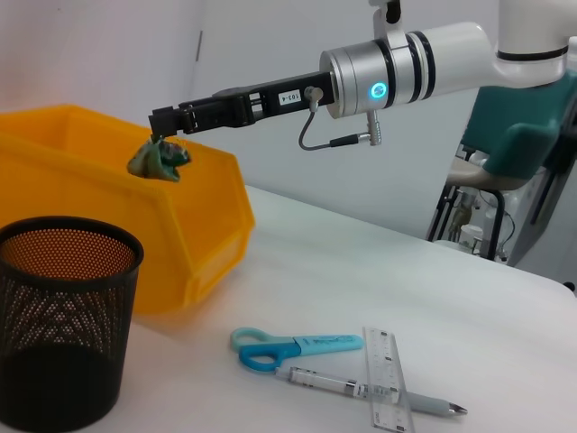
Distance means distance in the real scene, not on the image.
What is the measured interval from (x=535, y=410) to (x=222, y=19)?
0.64m

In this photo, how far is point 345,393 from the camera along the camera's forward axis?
1.382 ft

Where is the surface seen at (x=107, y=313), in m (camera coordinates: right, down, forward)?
(-0.099, 0.054, 0.313)

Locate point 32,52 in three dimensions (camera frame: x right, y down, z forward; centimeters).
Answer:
(-22.3, -14.9, 49.6)

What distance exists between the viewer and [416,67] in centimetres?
42.3

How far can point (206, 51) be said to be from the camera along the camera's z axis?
2.709 ft

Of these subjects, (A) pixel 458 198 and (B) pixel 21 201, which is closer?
(B) pixel 21 201

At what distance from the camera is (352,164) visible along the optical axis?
82.1cm

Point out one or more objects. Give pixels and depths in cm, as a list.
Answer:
- teal chair (532,145): 134.6 cm

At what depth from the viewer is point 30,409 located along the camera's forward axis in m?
0.32

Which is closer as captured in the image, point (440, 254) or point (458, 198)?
point (440, 254)

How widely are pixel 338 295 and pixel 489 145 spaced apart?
50.98 inches

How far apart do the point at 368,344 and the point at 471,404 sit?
97 mm

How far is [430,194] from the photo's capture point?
2.643ft

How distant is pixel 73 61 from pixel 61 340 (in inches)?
13.69

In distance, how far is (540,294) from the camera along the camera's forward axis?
70.8 cm

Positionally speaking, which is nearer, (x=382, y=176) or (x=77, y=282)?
(x=77, y=282)

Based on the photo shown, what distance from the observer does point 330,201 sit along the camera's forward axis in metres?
0.85
